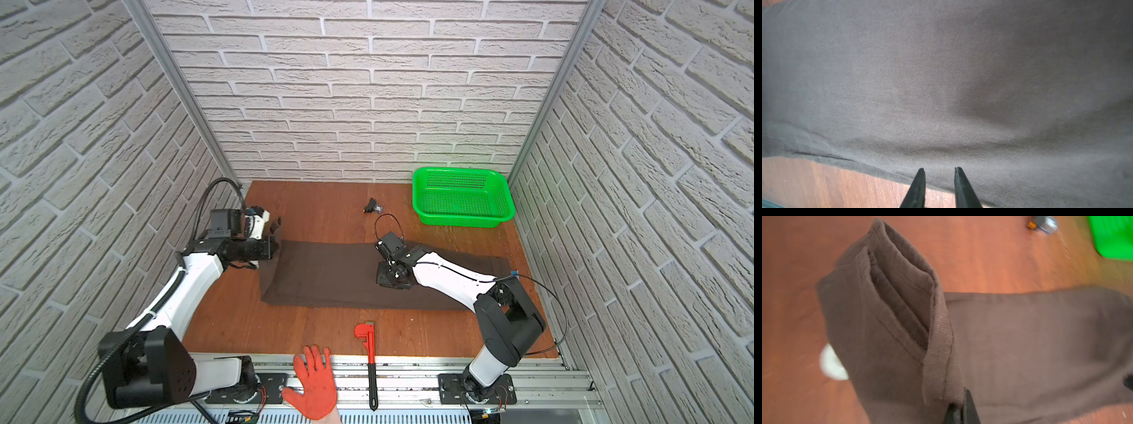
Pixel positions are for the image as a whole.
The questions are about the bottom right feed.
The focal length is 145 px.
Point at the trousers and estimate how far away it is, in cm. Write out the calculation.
Location: (1026, 347)
Endpoints: (822, 311), (1126, 403)
Apparent span = √((1126 − 822)² + (403 − 311)²) = 318 px
Physical span ≈ 60.6 cm
Distance from the camera = focal length × physical span ÷ apparent span = 145 × 60.6 ÷ 318 = 27.6 cm
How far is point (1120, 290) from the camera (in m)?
0.416
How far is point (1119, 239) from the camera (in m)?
0.352
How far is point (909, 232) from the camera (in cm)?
26.2
